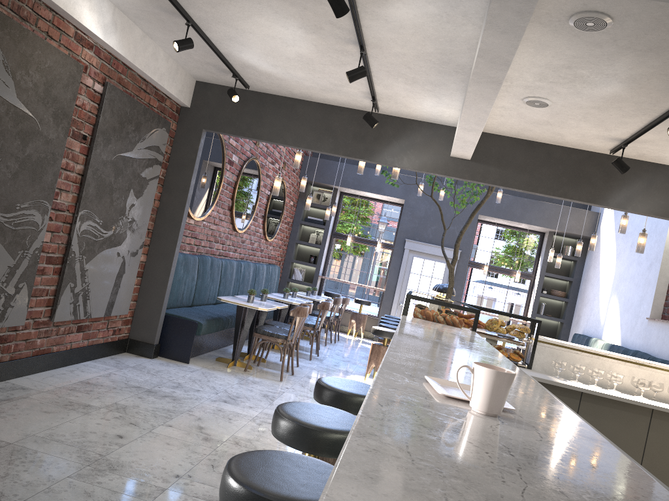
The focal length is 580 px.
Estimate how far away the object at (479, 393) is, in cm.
130.7
